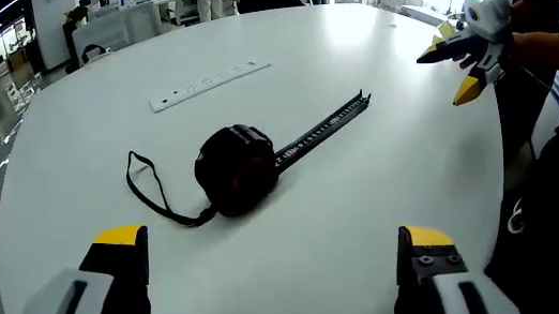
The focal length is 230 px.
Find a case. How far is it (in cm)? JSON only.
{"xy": [236, 169], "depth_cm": 20.2}
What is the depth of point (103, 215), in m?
0.204
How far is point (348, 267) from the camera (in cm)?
18.6
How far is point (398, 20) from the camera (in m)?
1.258
